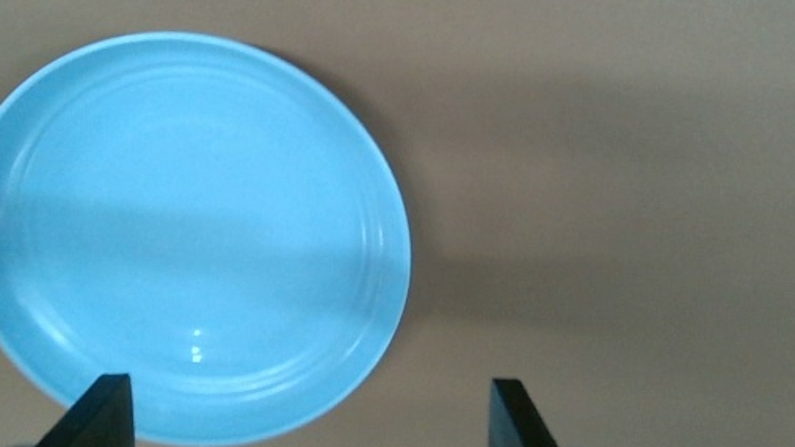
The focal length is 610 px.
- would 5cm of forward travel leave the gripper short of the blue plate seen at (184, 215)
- Yes
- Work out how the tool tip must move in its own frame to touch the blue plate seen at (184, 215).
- Move the gripper 68mm to the left, 26mm up and 121mm forward.
